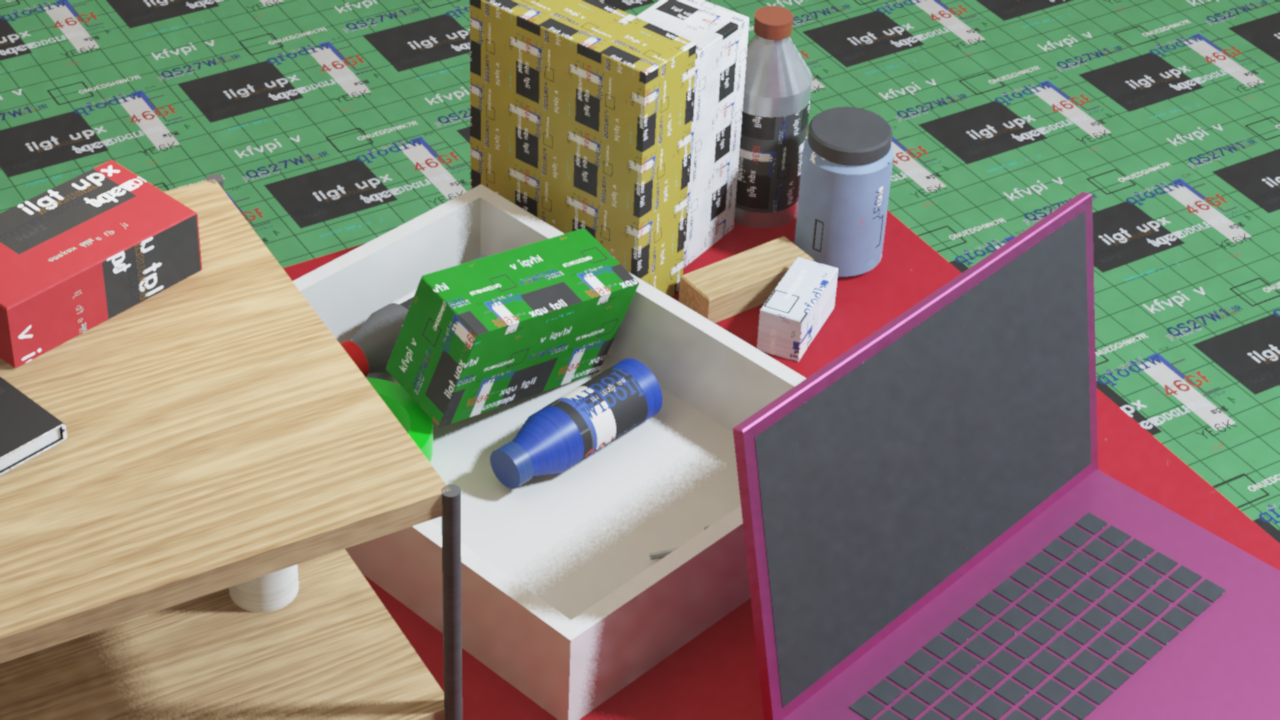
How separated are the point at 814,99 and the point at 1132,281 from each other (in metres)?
0.639

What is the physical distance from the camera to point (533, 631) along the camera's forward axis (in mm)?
1543

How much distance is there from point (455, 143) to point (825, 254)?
194.7 centimetres

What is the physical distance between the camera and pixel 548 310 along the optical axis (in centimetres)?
173.0

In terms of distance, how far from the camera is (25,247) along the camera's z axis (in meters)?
1.330

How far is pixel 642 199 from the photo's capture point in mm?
1829

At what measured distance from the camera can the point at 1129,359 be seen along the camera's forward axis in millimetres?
3453

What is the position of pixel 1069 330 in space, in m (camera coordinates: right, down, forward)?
(0.289, -0.020, 1.683)

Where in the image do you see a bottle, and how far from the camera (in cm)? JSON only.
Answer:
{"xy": [772, 123], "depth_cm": 194.5}

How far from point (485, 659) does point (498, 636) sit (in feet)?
0.102

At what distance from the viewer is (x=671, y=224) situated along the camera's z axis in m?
1.878

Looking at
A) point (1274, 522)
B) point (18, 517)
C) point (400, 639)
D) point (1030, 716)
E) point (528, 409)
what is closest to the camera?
point (18, 517)

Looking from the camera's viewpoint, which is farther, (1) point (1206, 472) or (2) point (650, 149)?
(1) point (1206, 472)

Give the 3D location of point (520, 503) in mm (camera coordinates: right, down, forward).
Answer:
(-82, 99, 1724)

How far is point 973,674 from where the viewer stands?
5.231ft

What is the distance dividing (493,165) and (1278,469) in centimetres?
168.5

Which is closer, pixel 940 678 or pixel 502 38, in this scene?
pixel 940 678

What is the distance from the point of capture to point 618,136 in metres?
1.810
